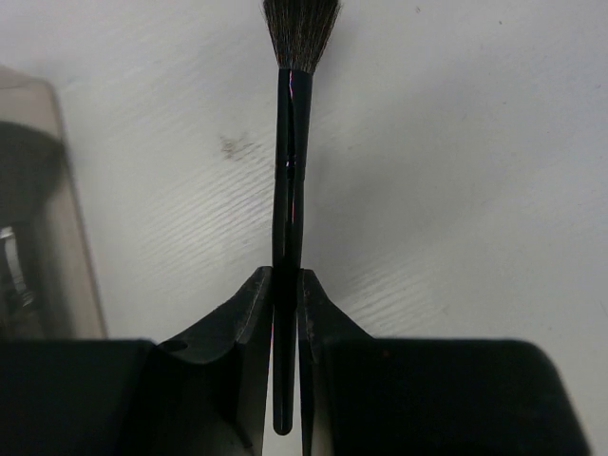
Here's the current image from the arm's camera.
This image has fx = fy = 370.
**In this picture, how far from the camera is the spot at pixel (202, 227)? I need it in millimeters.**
189

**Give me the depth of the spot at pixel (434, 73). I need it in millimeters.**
173

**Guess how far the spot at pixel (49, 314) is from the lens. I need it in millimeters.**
197

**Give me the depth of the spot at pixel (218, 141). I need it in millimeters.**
182

